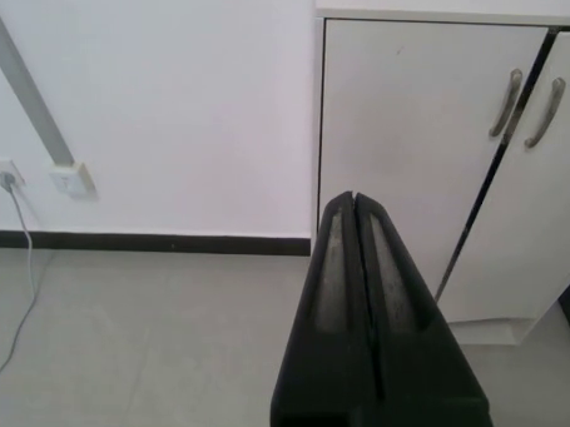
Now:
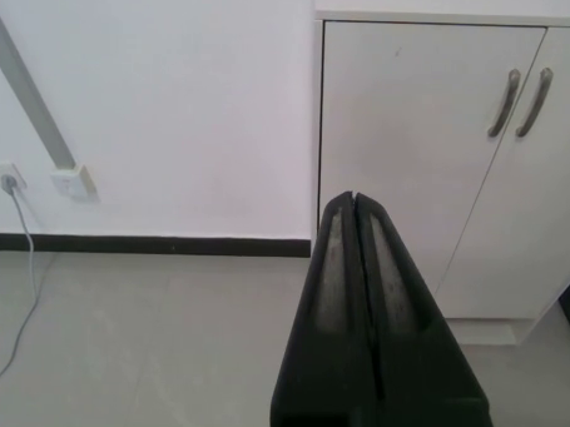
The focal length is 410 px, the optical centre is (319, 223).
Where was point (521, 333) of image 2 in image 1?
[521, 333]
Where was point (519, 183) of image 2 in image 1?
[520, 183]
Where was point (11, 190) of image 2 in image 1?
[10, 188]
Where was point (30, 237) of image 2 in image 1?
[29, 234]
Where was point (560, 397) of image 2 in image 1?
[559, 397]
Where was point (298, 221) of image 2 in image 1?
[297, 220]
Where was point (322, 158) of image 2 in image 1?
[323, 157]
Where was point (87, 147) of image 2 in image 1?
[85, 144]
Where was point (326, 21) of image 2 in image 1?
[327, 19]
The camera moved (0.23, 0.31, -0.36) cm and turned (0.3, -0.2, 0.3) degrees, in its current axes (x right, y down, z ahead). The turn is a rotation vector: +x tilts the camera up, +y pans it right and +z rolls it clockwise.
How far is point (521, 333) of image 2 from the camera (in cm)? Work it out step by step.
Match in image 1: (521, 333)
Lens distortion: small
With the camera's turn undone = (521, 333) rotated by (-0.3, 0.2, -0.3) degrees = (524, 334)
Parallax in x = 524 - 521 = 3 px, too small to triangulate
Depth ≈ 105.8 cm
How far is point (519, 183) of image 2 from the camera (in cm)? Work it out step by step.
Match in image 1: (520, 183)
Lens distortion: small
With the camera's turn undone = (520, 183) rotated by (-0.3, 0.2, -0.3) degrees = (521, 184)
Parallax in x = 521 - 519 = 2 px, too small to triangulate
Depth ≈ 66.5 cm
